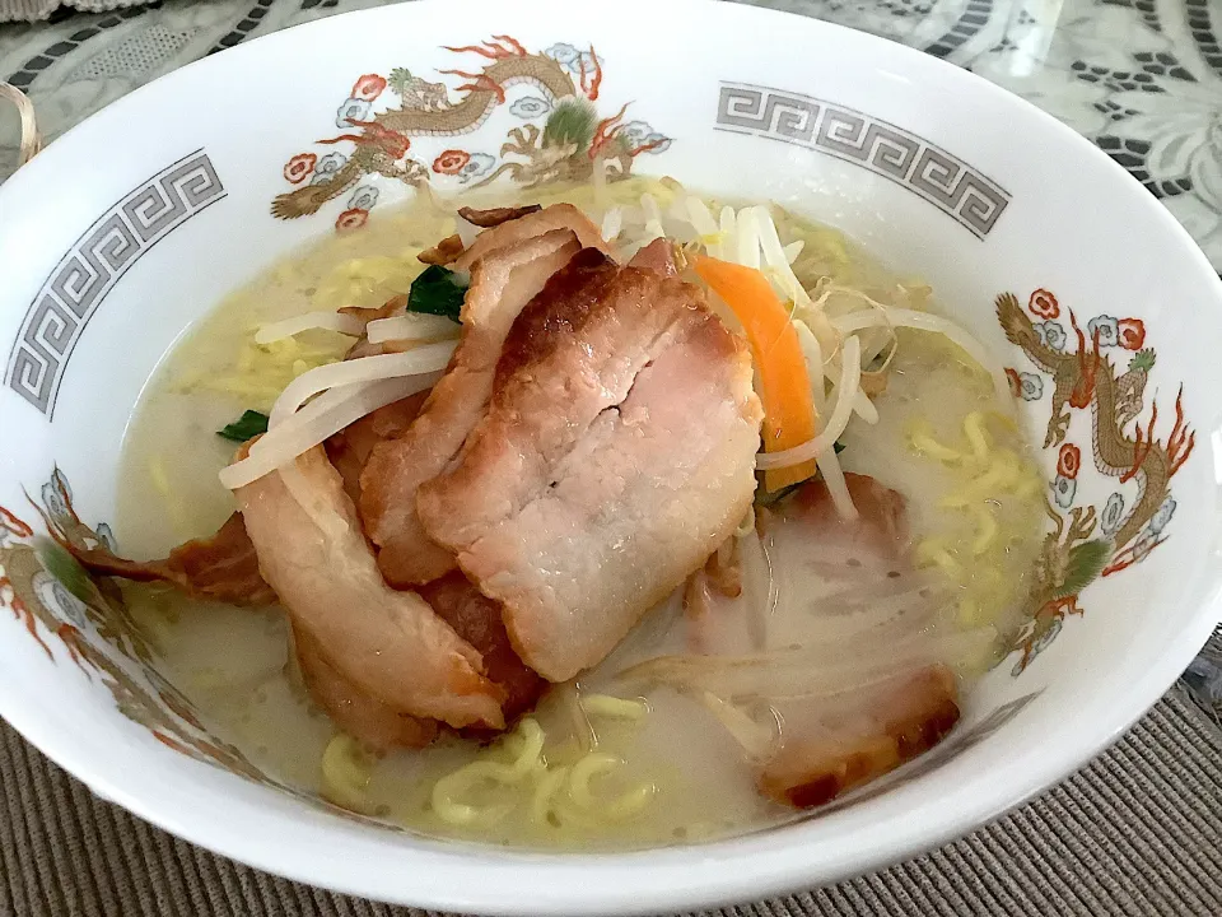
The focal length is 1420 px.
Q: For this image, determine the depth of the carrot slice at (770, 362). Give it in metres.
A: 0.268 m
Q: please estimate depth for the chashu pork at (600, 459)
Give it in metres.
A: 0.238 m
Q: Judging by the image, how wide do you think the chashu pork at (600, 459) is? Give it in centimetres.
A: 4.6 cm
